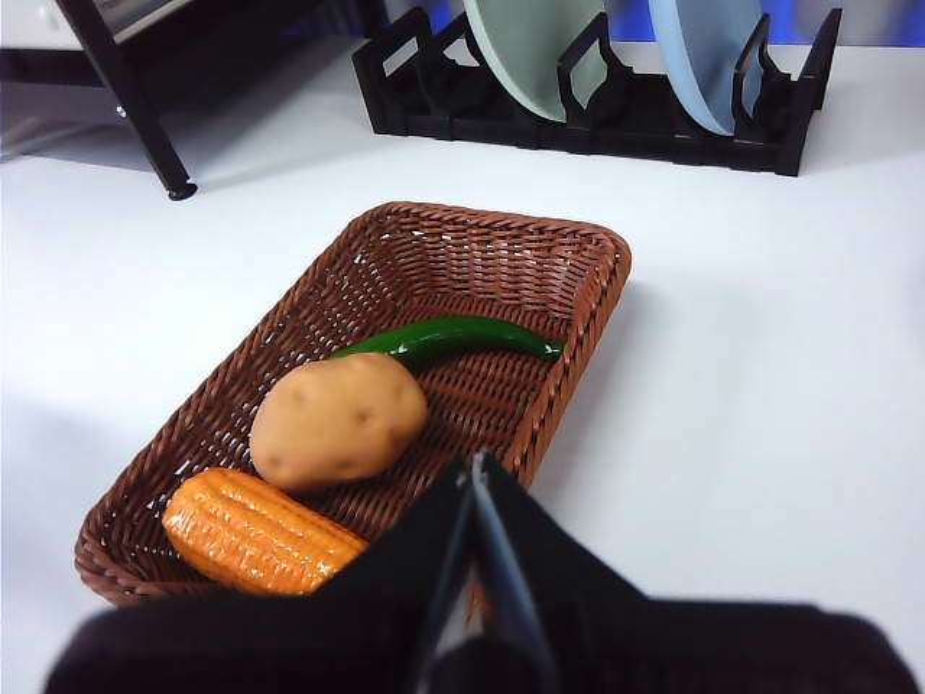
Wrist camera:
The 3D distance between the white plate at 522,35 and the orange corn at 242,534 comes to 45.6 centimetres.
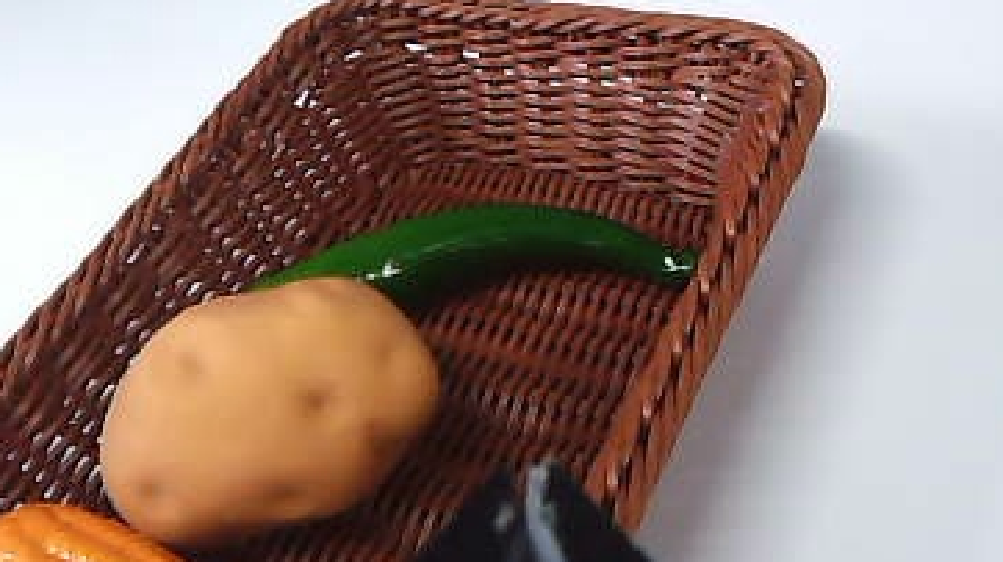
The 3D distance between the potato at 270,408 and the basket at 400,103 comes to 17.3 centimetres.
